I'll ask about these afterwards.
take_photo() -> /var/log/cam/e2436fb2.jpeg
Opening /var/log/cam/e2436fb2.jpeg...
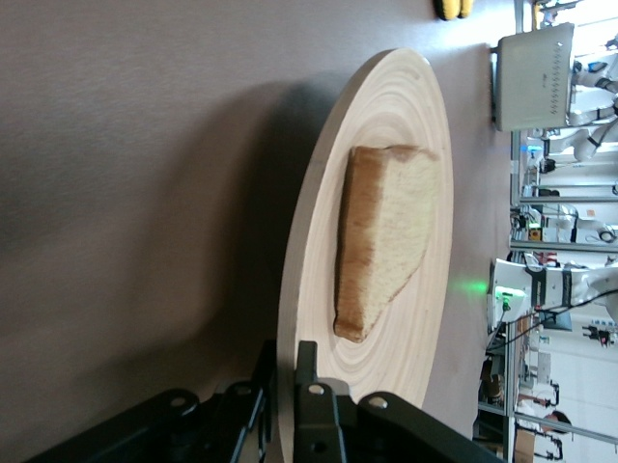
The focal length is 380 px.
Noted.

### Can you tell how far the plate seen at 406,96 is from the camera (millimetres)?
It's 248 mm away.

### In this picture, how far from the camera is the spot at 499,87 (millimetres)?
Somewhere near 1001 mm.

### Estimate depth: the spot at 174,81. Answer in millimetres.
153 mm, roughly.

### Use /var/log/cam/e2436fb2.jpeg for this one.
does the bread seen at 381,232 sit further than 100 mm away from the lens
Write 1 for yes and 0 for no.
1

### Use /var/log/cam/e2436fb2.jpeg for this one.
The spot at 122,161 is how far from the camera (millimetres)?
It's about 135 mm away.

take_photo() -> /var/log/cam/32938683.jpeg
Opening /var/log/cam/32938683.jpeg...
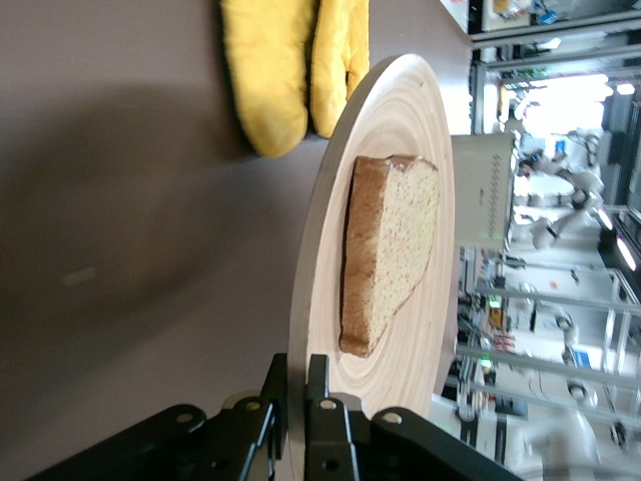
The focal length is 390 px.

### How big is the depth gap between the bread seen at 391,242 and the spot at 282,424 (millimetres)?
Around 81 mm, I think.

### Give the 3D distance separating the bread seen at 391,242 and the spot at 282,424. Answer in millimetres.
115 mm or so.

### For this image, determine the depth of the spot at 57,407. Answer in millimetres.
About 183 mm from the camera.

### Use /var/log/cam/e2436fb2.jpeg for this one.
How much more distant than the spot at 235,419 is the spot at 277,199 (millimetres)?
I'd say 116 mm.

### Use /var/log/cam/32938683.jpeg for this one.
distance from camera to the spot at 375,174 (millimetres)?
195 mm from the camera.

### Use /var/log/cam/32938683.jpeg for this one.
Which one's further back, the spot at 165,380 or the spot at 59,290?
I think the spot at 165,380.

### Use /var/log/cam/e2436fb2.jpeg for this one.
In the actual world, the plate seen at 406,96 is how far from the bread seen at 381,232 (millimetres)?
I get 102 mm.

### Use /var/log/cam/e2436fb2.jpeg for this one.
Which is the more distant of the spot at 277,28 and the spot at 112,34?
That's the spot at 277,28.

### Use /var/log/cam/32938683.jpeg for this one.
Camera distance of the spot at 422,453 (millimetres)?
Its depth is about 96 mm.

